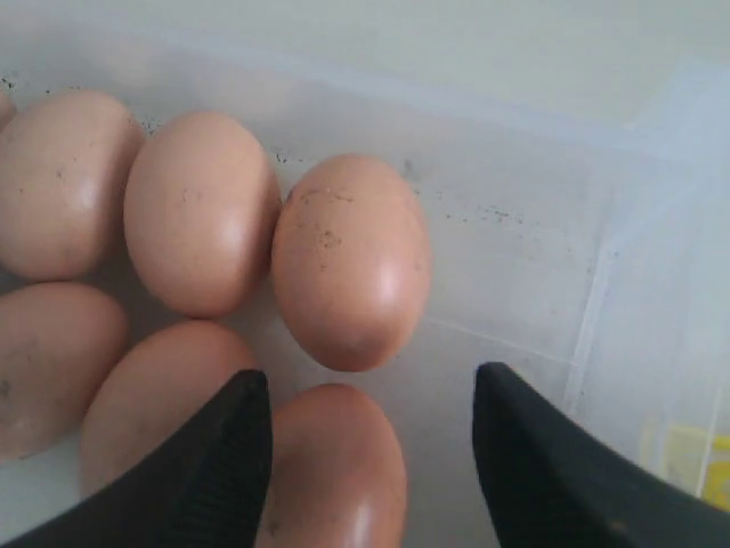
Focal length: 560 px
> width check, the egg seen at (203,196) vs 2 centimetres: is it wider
Yes
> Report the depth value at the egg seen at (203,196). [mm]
Around 139 millimetres
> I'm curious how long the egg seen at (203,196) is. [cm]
Around 5.4 centimetres
